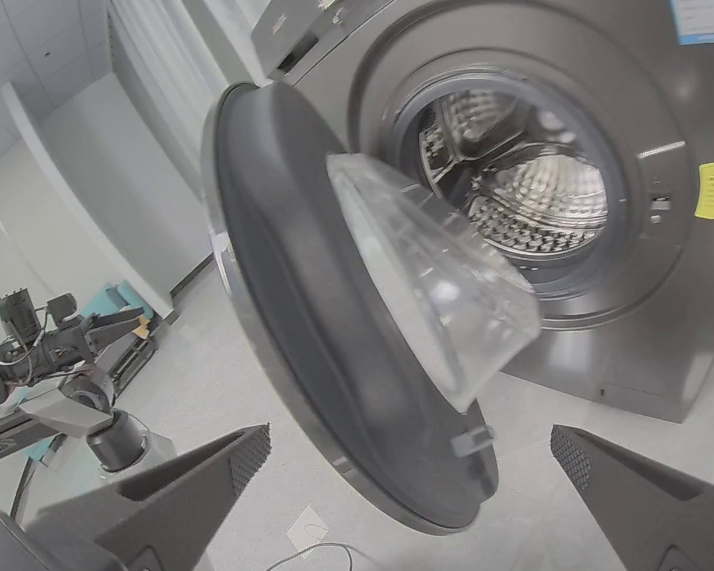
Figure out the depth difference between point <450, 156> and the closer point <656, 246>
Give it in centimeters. 43 centimeters
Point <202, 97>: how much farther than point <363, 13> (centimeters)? 105 centimeters
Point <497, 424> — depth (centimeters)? 58 centimeters
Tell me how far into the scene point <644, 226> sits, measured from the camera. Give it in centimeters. 21 centimeters
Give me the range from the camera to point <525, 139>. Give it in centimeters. 50 centimeters
